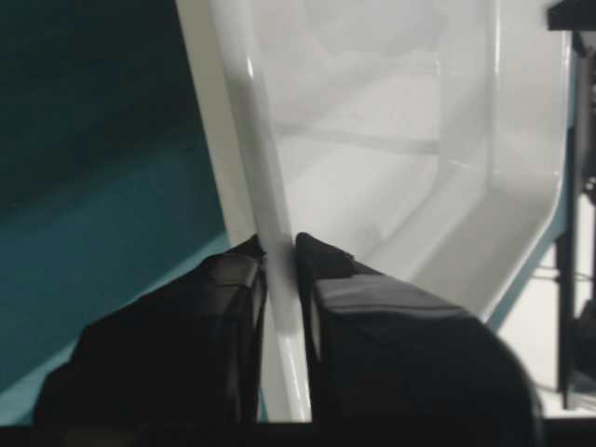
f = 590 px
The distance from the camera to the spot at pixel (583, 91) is 68 centimeters.
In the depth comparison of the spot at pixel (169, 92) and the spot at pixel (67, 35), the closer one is the spot at pixel (67, 35).
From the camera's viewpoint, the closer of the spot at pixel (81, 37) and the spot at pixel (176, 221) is the spot at pixel (81, 37).
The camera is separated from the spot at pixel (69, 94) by 18 centimeters.
